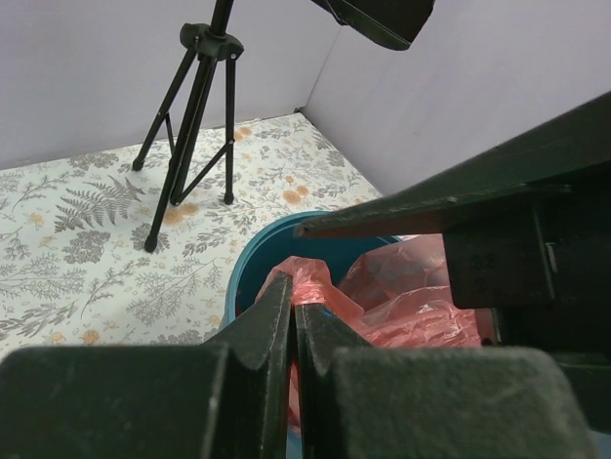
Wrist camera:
**Question:** I'd like to know which is nearer the camera: the surface at (496, 67) or the surface at (78, 76). Answer in a sentence.
**Answer:** Of the surface at (78, 76) and the surface at (496, 67), the one nearer the lens is the surface at (78, 76).

**Question:** Which is further into the scene, the surface at (485, 238) or the surface at (199, 200)? Answer in a sentence.
**Answer:** Depth comparison of the surface at (485, 238) and the surface at (199, 200): the farther is the surface at (199, 200).

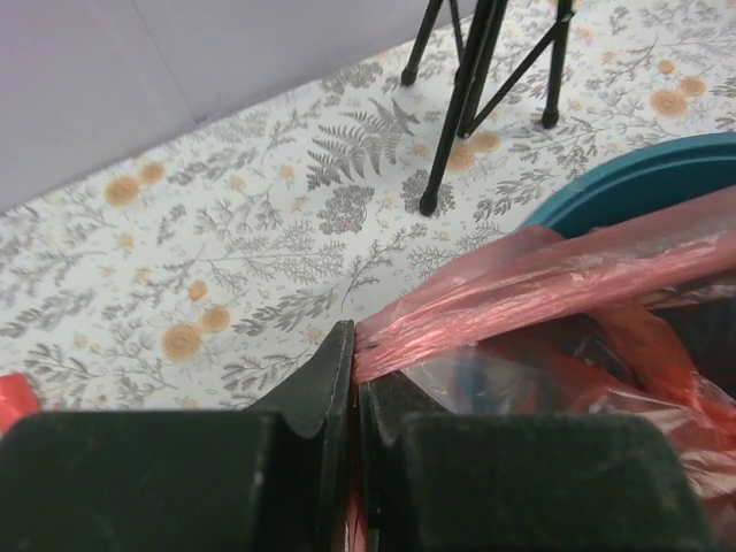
**Question:** I'd like to know which is nearer the camera: the surface at (389, 194) or the surface at (698, 408). Answer in a sentence.
**Answer:** Of the surface at (698, 408) and the surface at (389, 194), the one nearer the lens is the surface at (698, 408).

**Question:** Which is further into the scene, the surface at (372, 349) or the surface at (659, 21)? Answer in a sentence.
**Answer:** Depth comparison of the surface at (372, 349) and the surface at (659, 21): the farther is the surface at (659, 21).

